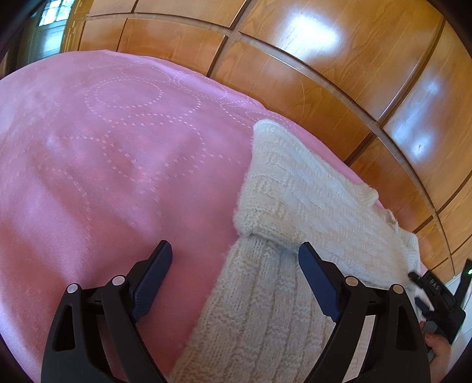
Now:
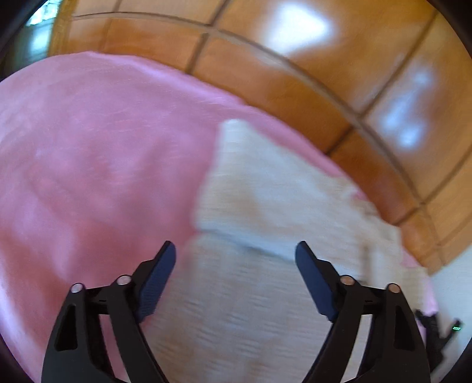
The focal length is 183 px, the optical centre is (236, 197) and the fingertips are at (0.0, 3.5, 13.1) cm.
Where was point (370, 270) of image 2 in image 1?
[396, 276]
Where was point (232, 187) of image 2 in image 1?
[270, 189]
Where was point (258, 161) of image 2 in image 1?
[294, 163]
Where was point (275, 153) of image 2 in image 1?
[308, 156]
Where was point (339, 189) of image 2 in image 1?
[363, 196]
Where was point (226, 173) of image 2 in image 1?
[263, 173]
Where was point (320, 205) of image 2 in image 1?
[351, 211]
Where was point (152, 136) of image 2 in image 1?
[178, 132]
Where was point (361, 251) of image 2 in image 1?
[388, 258]
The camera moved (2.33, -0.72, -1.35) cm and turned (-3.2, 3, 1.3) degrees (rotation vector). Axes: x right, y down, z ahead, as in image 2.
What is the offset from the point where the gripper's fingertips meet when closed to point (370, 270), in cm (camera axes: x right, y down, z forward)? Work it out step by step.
Match in image 1: (396, 276)
Lens distortion: too large to triangulate
Estimated depth ≈ 18.8 cm
Right of the camera ≈ 18.6 cm
Down from the camera ≈ 10.1 cm
From the fingertips = (right, down, depth) − fingertips = (18.6, 10.1, 18.8) − (0.0, 3.5, 13.1) = (18.6, 6.6, 5.7) cm
Between the fingers? no
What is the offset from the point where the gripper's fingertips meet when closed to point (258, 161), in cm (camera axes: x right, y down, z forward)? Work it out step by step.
Match in image 1: (294, 163)
Lens distortion: too large to triangulate
Estimated depth ≈ 18.0 cm
Right of the camera = (x − centre x) × depth ÷ focal length = (258 − 236) × 18.0 ÷ 183 = 2.2 cm
Down from the camera = (y − centre y) × depth ÷ focal length = (161 − 197) × 18.0 ÷ 183 = -3.5 cm
From the fingertips = (right, down, depth) − fingertips = (2.2, -3.5, 18.0) − (0.0, 3.5, 13.1) = (2.2, -7.0, 4.9) cm
Between the fingers? no
